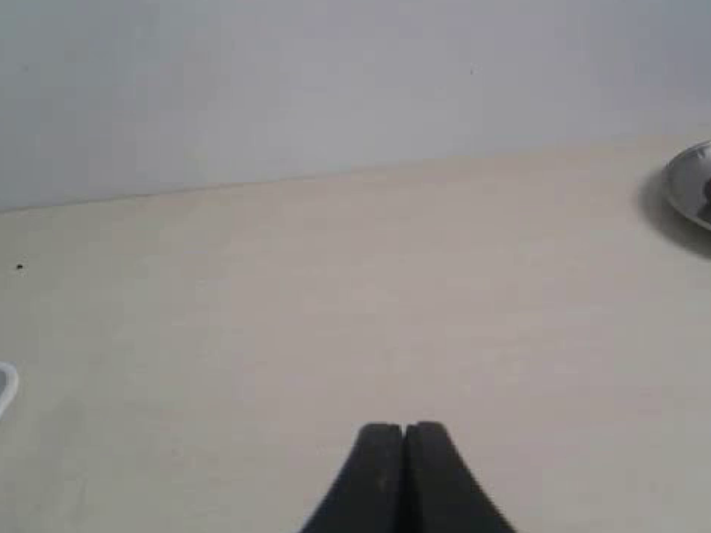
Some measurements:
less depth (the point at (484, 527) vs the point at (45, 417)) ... The point at (484, 527)
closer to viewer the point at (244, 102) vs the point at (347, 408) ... The point at (347, 408)
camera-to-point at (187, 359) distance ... 46.2 centimeters
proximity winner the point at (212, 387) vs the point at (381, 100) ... The point at (212, 387)
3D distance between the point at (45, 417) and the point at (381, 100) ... 38.0 centimeters
